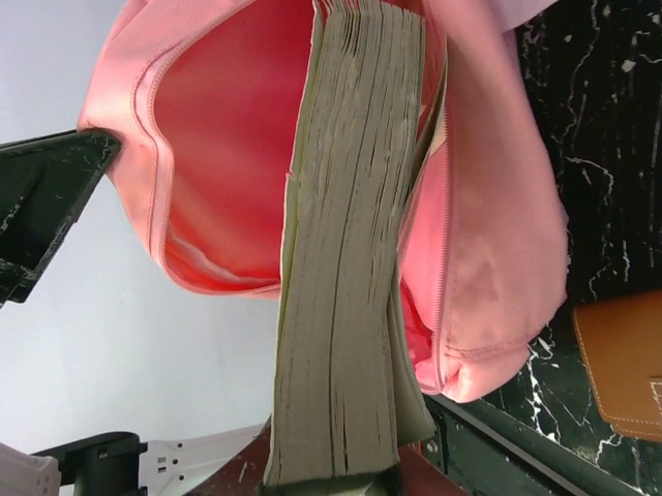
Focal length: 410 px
Quick one: depth of the spot at column 635, row 204, in millimeters? Number only.

232

Quick one: depth of the spot at column 333, row 225, in millimeters? Number only.

96

Quick one: depth of the spot at column 520, row 38, in millimeters? Number only.

289

Quick one: depth of the spot at column 543, row 457, in millimeters? Number only.

348

Quick one: depth of the spot at column 72, row 332, in millimeters? Number only.

622

Quick one: depth of the spot at column 235, row 397, in millimeters? Number only.

733

